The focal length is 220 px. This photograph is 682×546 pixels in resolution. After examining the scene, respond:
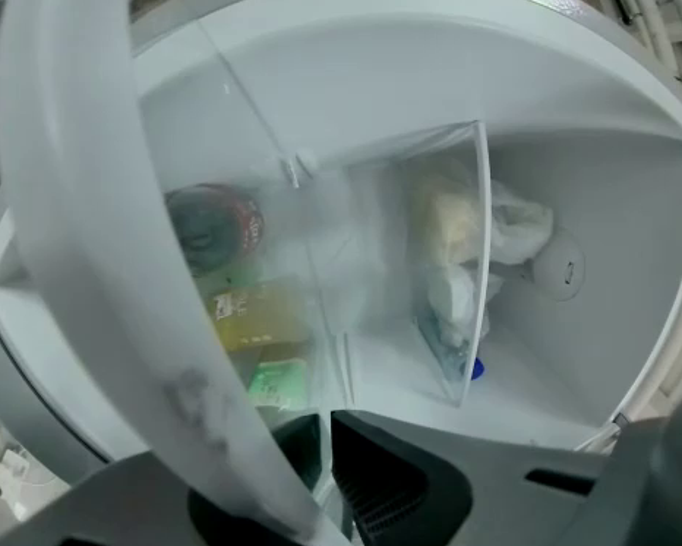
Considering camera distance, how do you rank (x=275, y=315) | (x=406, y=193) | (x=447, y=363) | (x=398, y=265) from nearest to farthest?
1. (x=275, y=315)
2. (x=447, y=363)
3. (x=406, y=193)
4. (x=398, y=265)

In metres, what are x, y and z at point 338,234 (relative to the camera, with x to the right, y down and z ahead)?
(-0.005, -0.084, 0.493)

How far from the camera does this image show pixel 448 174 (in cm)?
38.6

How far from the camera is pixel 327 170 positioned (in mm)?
433

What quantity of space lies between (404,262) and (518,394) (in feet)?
1.19

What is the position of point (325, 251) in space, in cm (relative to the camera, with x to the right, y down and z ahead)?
(-3.4, -5.0, 50.2)

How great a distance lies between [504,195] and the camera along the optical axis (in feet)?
1.03

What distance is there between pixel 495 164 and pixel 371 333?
0.47m

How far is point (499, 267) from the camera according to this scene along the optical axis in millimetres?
347

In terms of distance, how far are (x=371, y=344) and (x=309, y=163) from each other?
41.2cm

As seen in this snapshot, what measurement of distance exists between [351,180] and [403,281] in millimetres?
262

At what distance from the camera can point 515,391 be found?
1.005 feet

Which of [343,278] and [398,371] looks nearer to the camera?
[398,371]

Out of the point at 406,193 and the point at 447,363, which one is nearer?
the point at 447,363

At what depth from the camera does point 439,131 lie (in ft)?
0.75

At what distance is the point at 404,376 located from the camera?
1.334ft

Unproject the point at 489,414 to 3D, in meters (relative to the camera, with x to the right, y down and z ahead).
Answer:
(0.253, 0.224, 0.285)

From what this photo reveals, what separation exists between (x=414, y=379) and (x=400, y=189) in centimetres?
39.5

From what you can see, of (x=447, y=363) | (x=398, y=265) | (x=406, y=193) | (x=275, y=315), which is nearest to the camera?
(x=275, y=315)

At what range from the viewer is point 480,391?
1.082 ft

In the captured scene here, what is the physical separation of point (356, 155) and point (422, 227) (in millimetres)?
179

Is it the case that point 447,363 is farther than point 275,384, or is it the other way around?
point 447,363

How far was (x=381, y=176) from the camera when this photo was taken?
0.46 m
